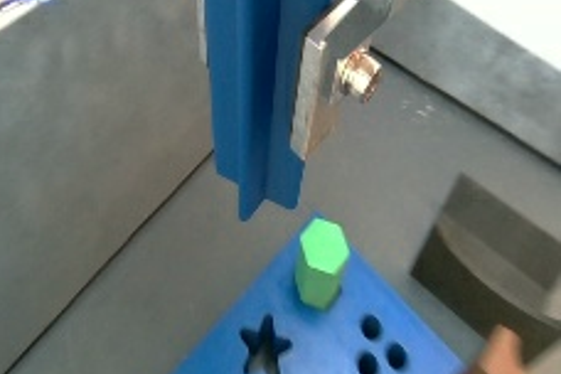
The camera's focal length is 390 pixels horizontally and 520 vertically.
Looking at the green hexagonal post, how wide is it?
1.4 inches
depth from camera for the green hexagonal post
12.3 inches
